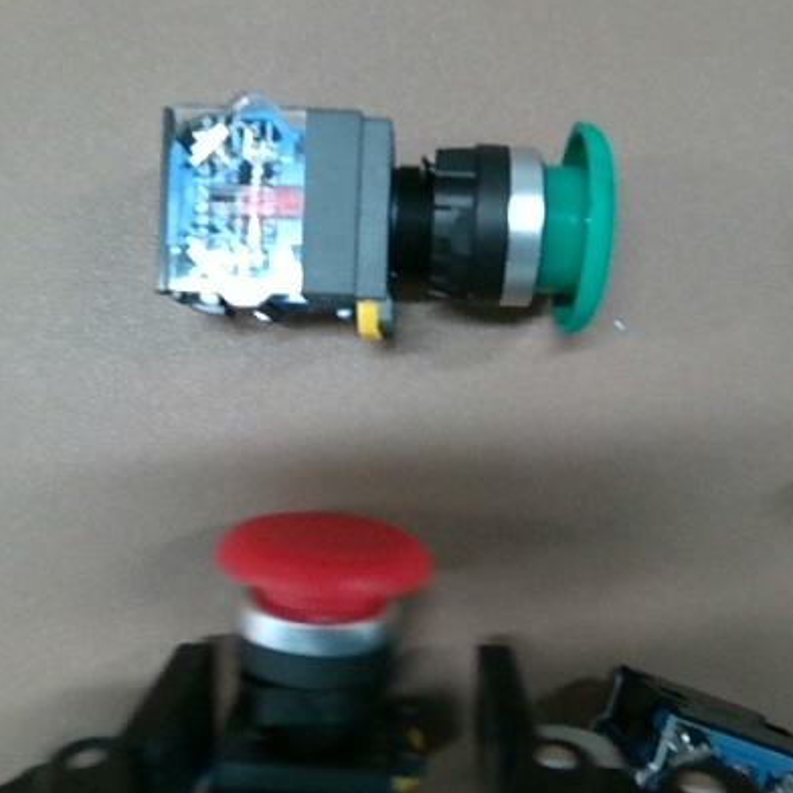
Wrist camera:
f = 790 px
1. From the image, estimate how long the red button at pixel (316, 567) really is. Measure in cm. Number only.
4.0
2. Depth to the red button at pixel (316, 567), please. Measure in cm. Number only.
13.8
